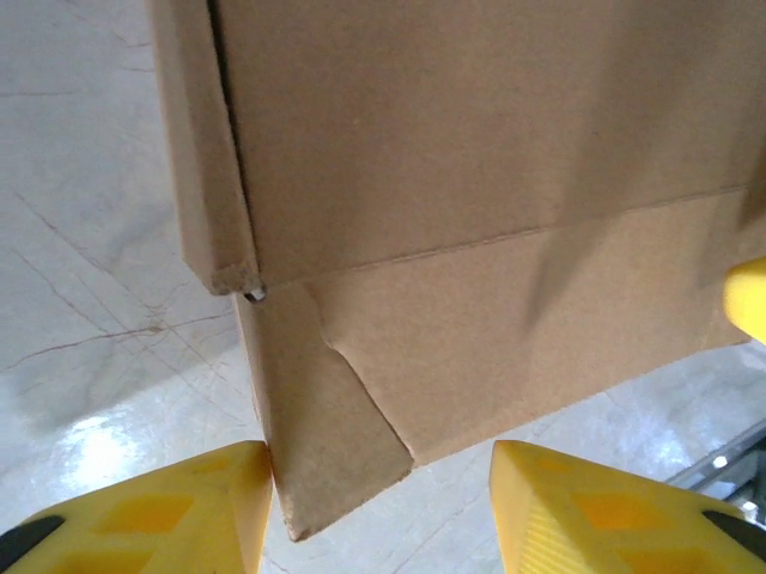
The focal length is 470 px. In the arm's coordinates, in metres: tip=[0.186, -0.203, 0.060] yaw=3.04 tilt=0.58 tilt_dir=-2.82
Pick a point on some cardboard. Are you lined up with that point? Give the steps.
Cardboard: pixel (500, 202)
Spot straight below the gripper: (380, 466)
Gap right in the image ≈ 0.018 m
Gap up in the image ≈ 0.051 m
Image right, in the arm's axes = (cos(yaw), sin(yaw)) = (cos(3.04), sin(3.04)) = (-0.995, 0.101)
Image up, in the arm's axes = (-sin(yaw), cos(yaw)) = (-0.101, -0.995)
Move = gap right × image right + gap up × image up = 0.018 × (-0.995, 0.101) + 0.051 × (-0.101, -0.995) = (-0.023, -0.049) m
Goal = tip + move = (0.186, -0.203) + (-0.023, -0.049) = (0.163, -0.252) m
Distance to move = √((-0.023)² + (-0.049)²) = 0.054 m
Lined up (within 0.02 m)? 0.054 ≥ 0.02, so no
